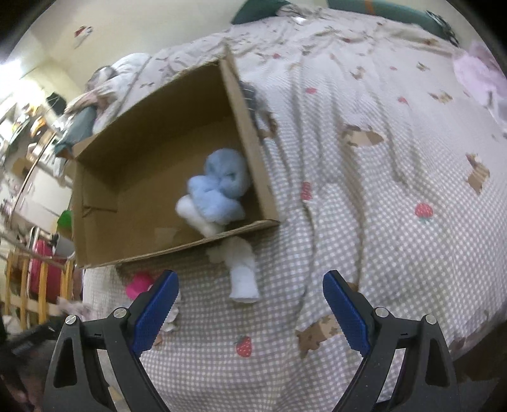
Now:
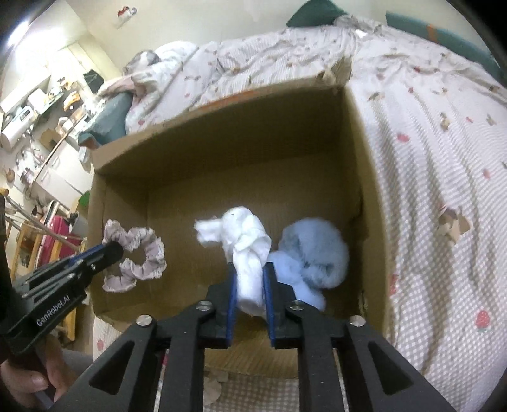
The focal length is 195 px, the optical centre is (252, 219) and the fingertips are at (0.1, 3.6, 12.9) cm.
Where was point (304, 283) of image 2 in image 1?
[219, 191]
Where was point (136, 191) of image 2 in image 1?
[106, 173]
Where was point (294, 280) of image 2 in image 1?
[210, 189]
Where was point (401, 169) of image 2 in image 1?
[306, 111]
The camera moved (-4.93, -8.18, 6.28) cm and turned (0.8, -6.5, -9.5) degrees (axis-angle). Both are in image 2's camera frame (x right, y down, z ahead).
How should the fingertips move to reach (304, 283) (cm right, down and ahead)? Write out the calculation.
Match in image 1: (219, 191)
Lens distortion: small
Corrected for the turn = (219, 191) rotated by (-0.8, 6.5, 9.5) degrees = (246, 191)
Disparity in y = 191 − 283 = -92 px
Pixels from centre = 191 − 219 = -28 px
Depth = (focal length × move down − pixels from centre × move ahead) / disparity = (195 × (-8.18) − (-28) × 6.28) / (-92) = (-1595.1 − (-175.84)) / (-92) = -1419.26 / (-92) = 15.4 cm
Right of the camera ≈ 4.4 cm
Down from the camera ≈ 5.4 cm
From the fingertips = (right, down, depth) − fingertips = (4.4, 5.4, 15.4) − (0.1, 3.6, 12.9) = (4.3, 1.8, 2.5) cm
Would closing now pinch that exact spot? no
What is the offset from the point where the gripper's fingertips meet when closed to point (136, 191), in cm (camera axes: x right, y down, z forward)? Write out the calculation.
Match in image 1: (106, 173)
Lens distortion: too large to triangulate
Depth ≈ 25.3 cm
Right of the camera ≈ -17.3 cm
Down from the camera ≈ -4.3 cm
From the fingertips = (right, down, depth) − fingertips = (-17.3, -4.3, 25.3) − (0.1, 3.6, 12.9) = (-17.4, -7.9, 12.4) cm
Would closing now pinch that exact spot? no
